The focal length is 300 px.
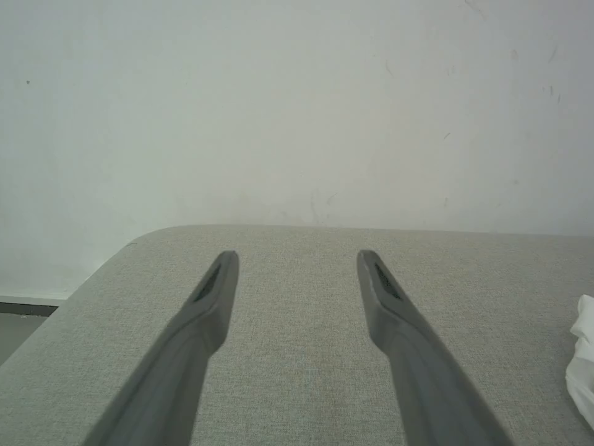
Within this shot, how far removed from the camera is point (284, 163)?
1.929ft

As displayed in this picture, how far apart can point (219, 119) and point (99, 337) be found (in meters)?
0.404

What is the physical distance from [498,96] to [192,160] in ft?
1.867

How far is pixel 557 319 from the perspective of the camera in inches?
10.24

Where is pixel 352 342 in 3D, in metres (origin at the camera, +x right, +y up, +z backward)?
(0.047, -0.101, -0.258)

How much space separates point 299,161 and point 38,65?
50.7 cm

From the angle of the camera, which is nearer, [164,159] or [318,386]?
[318,386]

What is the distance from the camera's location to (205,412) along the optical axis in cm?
22.2

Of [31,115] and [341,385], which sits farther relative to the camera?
[31,115]

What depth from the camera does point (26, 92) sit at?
0.567 meters

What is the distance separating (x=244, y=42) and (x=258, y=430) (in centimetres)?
53.2

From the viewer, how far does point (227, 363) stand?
0.835 feet

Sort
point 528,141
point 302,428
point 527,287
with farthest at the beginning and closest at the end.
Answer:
point 528,141
point 527,287
point 302,428

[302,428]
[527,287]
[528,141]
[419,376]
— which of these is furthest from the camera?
[528,141]

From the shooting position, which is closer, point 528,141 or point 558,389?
point 558,389

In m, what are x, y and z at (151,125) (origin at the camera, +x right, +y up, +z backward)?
(-0.275, 0.184, -0.576)

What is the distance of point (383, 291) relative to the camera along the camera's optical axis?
8.7 cm

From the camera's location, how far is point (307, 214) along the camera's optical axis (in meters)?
0.632

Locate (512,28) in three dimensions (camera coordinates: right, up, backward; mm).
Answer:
(344, 310, -451)

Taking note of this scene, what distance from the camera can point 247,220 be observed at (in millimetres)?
651

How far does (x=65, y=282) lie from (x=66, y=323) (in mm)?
596

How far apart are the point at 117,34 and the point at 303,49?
31.9 cm

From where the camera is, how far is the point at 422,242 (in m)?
0.400
